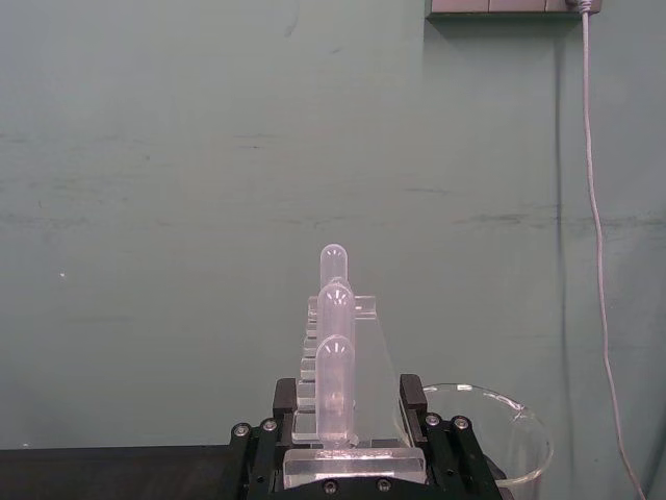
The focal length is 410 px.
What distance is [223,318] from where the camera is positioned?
75.4cm

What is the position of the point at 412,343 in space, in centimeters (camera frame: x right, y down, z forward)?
(15.4, 17.4, 77.7)

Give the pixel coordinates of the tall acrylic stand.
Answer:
[339, 313]

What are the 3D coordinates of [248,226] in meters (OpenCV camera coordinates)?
(-0.143, -0.042, 0.704)

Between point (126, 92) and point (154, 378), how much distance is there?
51.8 cm

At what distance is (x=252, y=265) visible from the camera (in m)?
0.724

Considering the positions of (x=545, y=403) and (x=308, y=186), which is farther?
(x=545, y=403)

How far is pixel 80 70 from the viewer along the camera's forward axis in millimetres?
631

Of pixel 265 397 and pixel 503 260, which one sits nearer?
pixel 503 260

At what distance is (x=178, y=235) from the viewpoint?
2.319 feet

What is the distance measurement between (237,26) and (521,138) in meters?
0.487

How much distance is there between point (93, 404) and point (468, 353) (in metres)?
0.739

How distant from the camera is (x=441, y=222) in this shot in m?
0.704

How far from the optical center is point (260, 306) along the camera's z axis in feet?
2.456

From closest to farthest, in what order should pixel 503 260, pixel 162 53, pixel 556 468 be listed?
1. pixel 162 53
2. pixel 503 260
3. pixel 556 468

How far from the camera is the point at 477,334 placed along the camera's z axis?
0.772 m

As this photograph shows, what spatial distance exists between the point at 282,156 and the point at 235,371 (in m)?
0.418

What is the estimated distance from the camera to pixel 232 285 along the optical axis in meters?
0.735
